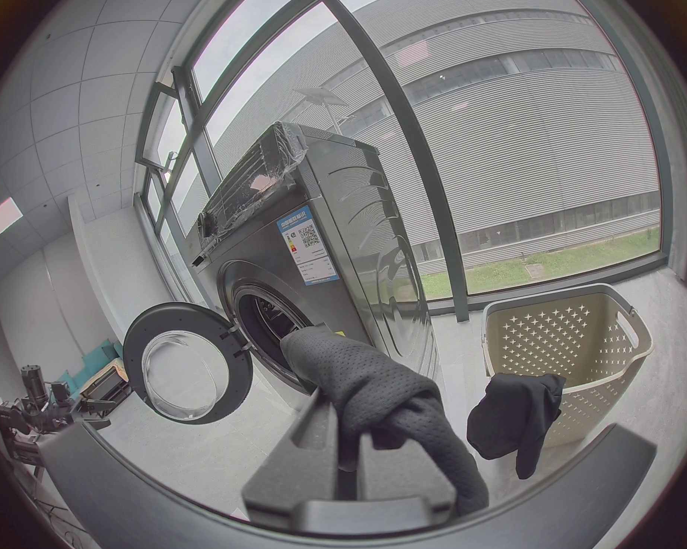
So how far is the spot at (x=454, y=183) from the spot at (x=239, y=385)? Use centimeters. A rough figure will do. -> roughly 115 centimeters
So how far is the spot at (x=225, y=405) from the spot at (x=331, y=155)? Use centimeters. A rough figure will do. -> roughly 80 centimeters
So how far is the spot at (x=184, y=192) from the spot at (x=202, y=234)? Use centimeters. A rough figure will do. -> roughly 228 centimeters
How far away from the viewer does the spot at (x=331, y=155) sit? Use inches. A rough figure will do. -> Around 11 inches.
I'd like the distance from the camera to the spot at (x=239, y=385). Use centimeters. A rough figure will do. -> 56 centimeters.
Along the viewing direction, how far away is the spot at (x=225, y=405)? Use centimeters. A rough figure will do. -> The camera is 53 centimeters from the spot at (x=225, y=405).
